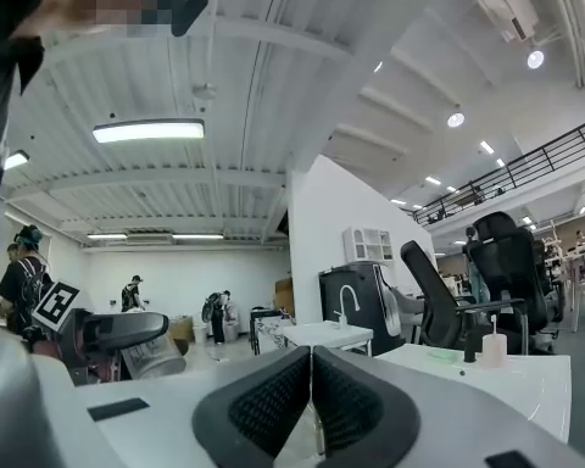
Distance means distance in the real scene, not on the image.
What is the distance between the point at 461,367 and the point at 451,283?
14.481ft

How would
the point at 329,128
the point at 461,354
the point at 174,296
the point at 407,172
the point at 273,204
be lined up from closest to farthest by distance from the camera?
the point at 461,354 < the point at 329,128 < the point at 273,204 < the point at 174,296 < the point at 407,172

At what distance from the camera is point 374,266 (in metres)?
1.67

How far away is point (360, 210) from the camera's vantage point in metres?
3.57

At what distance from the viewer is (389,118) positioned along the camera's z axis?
5187mm

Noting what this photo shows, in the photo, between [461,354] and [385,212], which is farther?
[385,212]

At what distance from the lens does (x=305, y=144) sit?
1909 millimetres

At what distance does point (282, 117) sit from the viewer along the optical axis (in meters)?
1.84

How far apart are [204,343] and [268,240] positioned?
10.519 ft

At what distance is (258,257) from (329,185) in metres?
2.91

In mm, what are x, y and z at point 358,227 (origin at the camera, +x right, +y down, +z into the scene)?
(1178, -138, 3173)

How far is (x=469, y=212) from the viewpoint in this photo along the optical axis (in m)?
4.10

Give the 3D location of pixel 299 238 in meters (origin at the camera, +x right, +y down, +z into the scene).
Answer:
(0.077, 0.048, 2.159)

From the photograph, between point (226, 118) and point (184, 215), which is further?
point (184, 215)

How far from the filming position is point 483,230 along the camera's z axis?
0.83 meters

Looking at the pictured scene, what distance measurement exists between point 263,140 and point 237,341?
4.33 m

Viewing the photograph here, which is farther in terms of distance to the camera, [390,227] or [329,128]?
[390,227]

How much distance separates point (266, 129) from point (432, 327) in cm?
234.0

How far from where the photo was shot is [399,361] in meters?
0.56

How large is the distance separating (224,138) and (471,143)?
22.014ft

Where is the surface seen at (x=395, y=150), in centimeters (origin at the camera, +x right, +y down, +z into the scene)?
(386.9, -335.3, 632.5)

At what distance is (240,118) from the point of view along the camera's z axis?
5.971 feet

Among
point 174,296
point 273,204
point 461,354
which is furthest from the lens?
point 174,296
